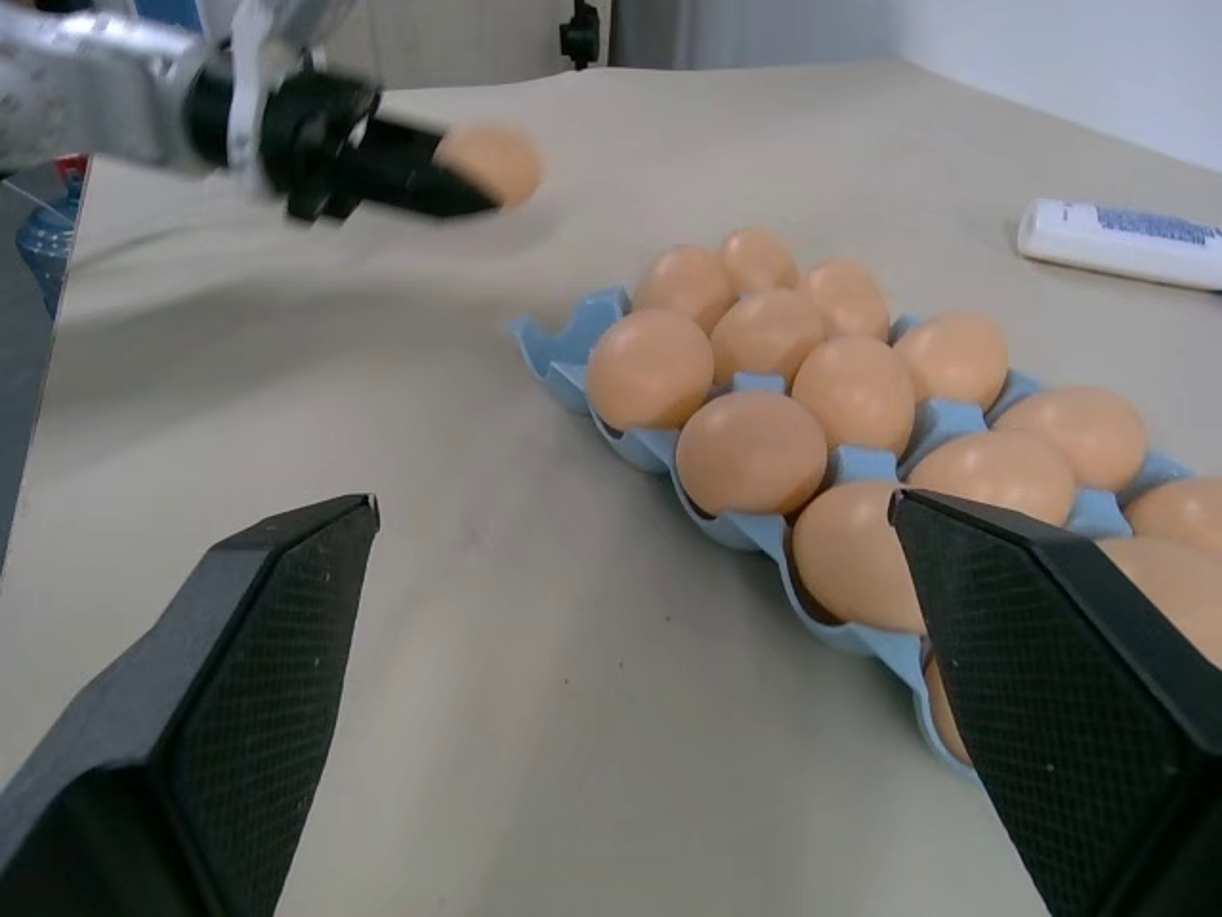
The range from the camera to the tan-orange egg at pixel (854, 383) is twenty-six centimetres.
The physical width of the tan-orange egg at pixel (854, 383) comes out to four centimetres.
